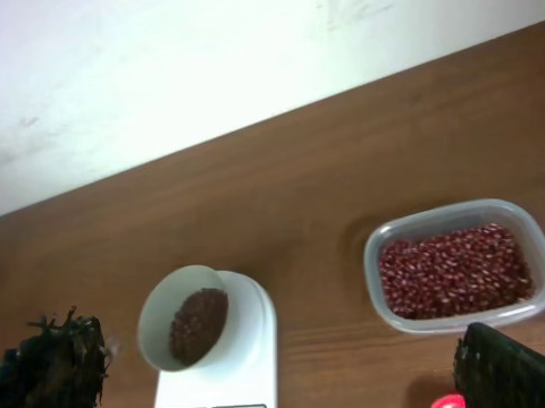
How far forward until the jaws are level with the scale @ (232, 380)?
about 8.7 in
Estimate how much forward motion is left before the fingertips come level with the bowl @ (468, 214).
about 10.4 in
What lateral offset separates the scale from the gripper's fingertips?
2.4 in left
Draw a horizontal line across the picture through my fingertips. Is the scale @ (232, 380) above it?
no
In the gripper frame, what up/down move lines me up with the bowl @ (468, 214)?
3.7 in down
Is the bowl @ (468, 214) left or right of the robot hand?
right
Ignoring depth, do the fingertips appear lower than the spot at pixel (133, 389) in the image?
no
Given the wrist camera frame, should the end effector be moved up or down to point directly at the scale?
down
